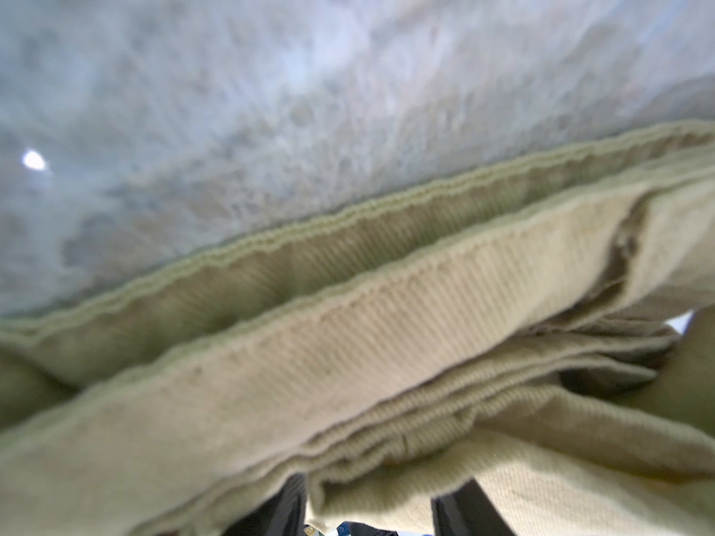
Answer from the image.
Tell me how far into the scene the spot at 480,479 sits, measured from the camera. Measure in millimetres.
74 millimetres
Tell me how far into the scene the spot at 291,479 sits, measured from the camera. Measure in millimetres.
74 millimetres
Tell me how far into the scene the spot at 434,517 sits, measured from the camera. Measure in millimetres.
77 millimetres
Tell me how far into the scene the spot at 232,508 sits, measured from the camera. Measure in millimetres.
65 millimetres
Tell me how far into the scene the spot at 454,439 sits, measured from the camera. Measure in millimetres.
76 millimetres
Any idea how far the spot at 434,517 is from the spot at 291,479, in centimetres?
3.9 centimetres
